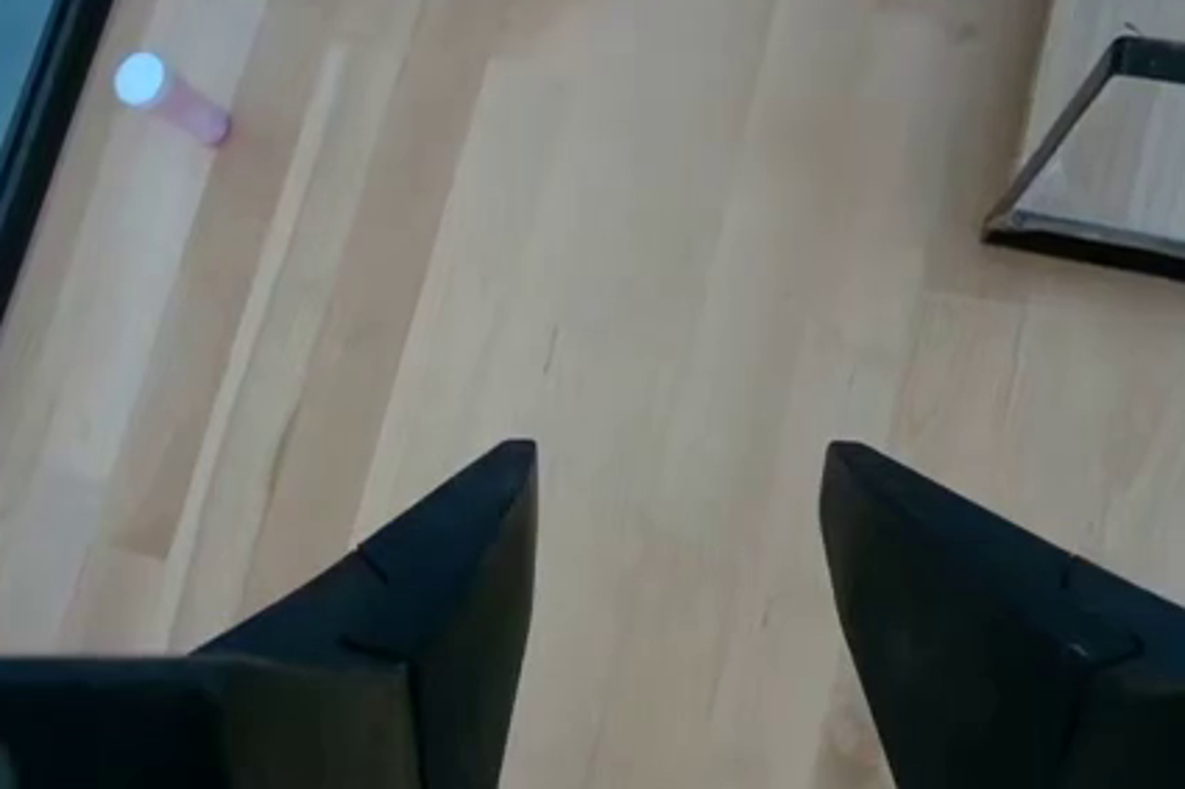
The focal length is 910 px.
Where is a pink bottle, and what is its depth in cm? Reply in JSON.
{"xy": [157, 93], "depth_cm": 44.1}
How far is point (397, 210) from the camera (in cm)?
47.1
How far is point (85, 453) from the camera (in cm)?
47.9
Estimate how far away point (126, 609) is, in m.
0.459
